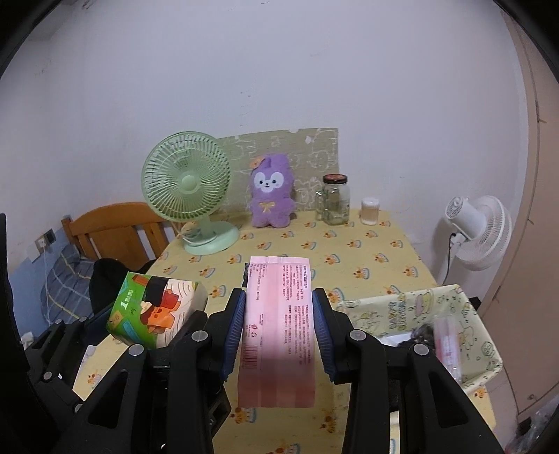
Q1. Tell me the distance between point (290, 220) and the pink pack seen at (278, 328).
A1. 0.596 metres

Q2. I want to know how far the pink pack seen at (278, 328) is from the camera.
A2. 0.108 metres

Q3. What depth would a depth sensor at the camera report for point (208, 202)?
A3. 0.485 metres

